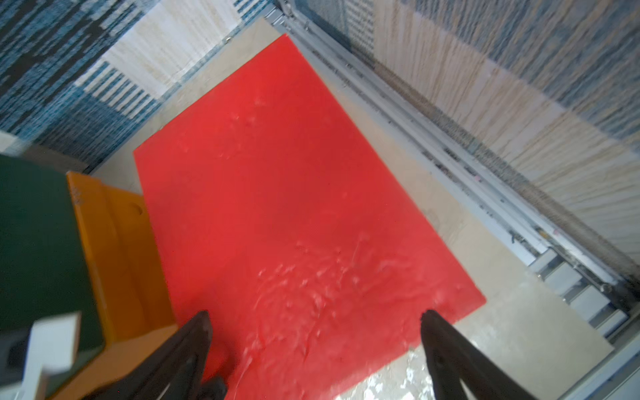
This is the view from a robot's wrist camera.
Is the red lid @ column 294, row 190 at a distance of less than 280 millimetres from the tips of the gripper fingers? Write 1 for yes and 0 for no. 1
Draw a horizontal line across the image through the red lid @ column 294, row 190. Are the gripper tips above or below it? below
